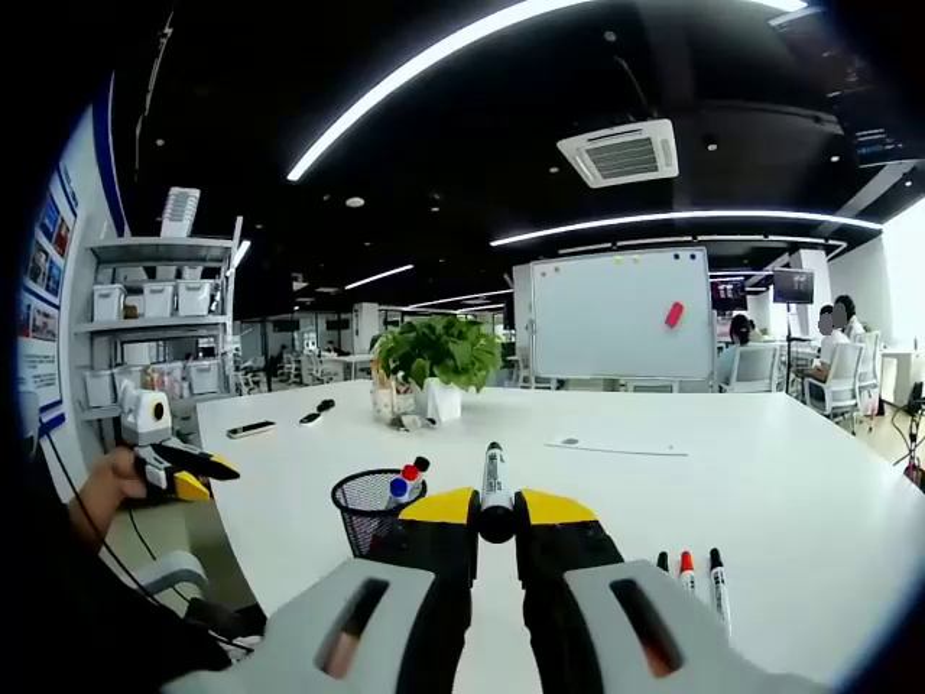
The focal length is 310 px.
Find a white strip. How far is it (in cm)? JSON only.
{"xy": [402, 268], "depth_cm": 540.9}
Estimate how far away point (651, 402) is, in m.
0.863
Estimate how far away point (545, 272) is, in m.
1.505
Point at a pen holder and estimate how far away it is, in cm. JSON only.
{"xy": [364, 502], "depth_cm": 26.1}
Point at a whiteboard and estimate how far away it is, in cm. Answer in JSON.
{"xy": [599, 307], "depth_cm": 135.9}
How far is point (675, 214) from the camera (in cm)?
315.9
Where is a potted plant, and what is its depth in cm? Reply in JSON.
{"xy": [444, 354], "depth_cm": 77.9}
